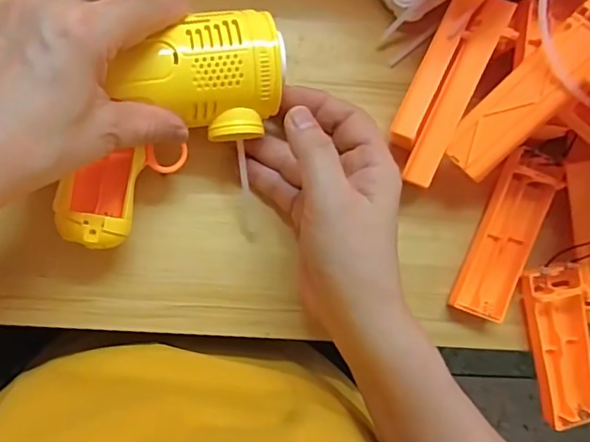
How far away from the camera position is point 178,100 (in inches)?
11.39

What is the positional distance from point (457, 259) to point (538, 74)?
119 mm

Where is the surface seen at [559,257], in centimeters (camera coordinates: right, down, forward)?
(16.7, 2.5, 37.9)

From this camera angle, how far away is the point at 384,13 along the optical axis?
370 mm

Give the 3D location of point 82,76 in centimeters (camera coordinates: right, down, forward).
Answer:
(-9.0, -6.1, 22.8)

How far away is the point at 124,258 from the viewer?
0.332 meters

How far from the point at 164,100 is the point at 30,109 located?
0.082 metres

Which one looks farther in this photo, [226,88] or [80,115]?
[226,88]

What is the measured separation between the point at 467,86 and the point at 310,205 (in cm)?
12.7

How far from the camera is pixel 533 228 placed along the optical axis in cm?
38.0

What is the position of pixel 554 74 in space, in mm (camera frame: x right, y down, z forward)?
(134, -76, 319)

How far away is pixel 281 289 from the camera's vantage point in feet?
1.151

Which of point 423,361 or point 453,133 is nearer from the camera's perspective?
point 423,361

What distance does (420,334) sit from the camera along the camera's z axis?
30.1 centimetres

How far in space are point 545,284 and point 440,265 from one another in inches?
2.65

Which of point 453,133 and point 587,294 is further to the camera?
point 587,294

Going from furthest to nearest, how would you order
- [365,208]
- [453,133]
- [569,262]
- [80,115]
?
1. [569,262]
2. [453,133]
3. [365,208]
4. [80,115]

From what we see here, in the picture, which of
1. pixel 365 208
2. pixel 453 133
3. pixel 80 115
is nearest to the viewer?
pixel 80 115

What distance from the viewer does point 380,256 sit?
11.08 inches

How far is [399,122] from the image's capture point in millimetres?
344

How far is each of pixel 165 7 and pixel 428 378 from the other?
232 mm

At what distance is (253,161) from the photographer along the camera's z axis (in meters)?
0.341

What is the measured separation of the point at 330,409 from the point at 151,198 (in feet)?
0.555
